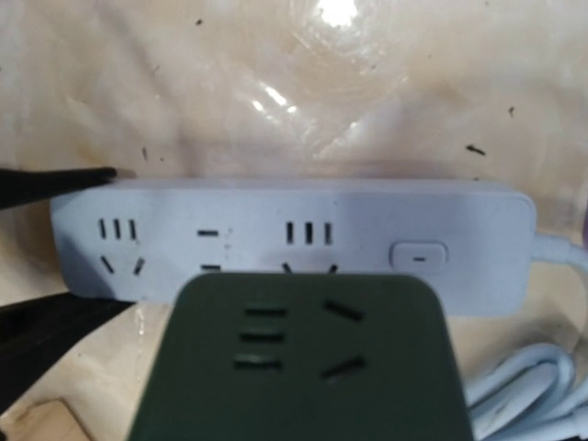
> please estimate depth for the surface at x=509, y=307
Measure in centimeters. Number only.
14.9
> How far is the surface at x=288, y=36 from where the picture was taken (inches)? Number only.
6.5
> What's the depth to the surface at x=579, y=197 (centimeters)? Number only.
16.3
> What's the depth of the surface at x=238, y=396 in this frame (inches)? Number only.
2.8
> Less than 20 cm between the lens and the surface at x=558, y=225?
yes
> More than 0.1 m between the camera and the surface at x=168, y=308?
yes
